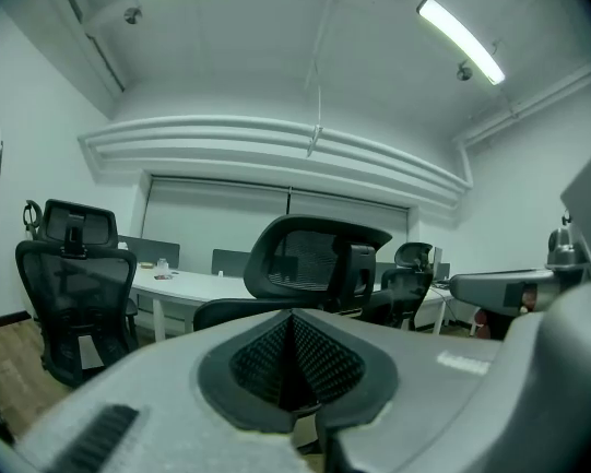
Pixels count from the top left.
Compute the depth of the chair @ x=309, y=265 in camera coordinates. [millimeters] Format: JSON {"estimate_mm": 307}
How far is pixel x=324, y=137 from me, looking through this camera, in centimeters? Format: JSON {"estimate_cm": 119}
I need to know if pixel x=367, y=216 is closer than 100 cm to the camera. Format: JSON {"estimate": false}
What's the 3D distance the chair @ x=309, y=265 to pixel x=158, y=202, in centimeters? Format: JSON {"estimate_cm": 210}
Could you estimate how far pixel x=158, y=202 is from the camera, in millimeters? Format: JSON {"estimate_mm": 1555}
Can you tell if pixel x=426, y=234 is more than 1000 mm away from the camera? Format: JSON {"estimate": true}
